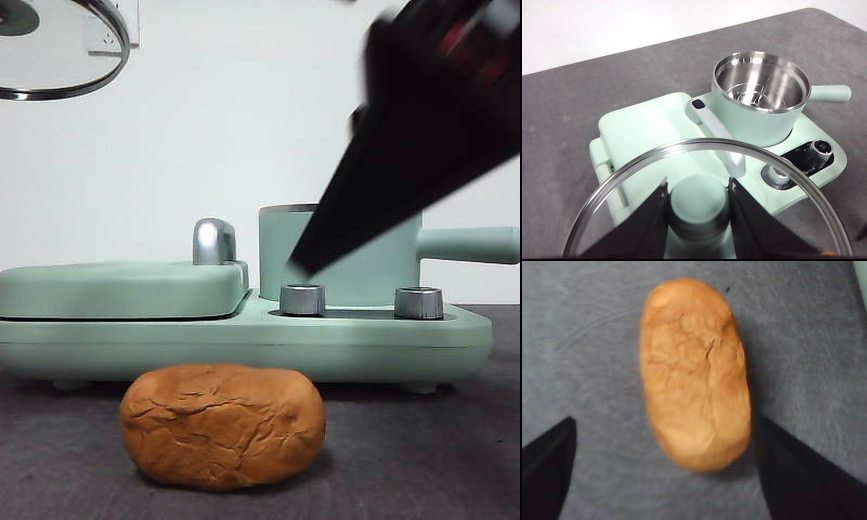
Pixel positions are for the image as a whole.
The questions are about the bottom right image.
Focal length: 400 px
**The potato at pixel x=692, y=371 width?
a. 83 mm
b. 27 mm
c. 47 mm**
c. 47 mm

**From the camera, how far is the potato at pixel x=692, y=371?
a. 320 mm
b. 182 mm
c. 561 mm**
b. 182 mm

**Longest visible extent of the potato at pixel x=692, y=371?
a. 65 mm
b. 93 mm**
b. 93 mm

